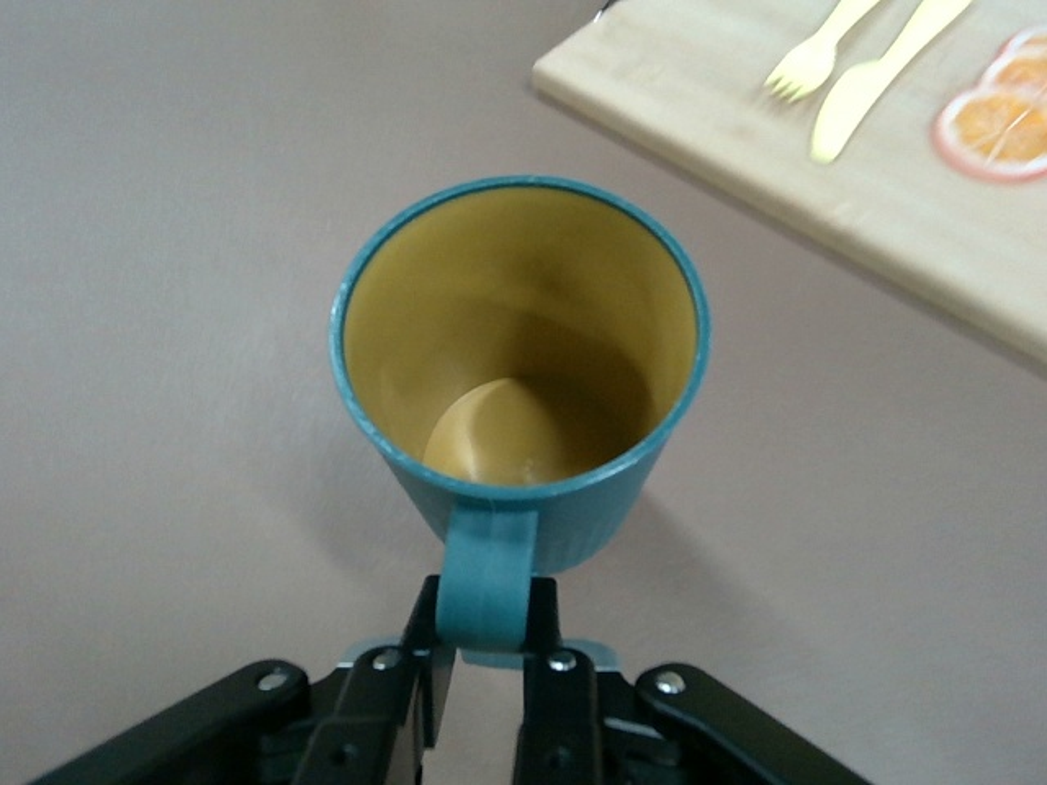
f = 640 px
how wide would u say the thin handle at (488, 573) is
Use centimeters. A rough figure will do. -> 2 centimeters
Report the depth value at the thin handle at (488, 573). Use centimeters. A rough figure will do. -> 12 centimeters
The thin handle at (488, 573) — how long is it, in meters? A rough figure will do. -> 0.03 meters
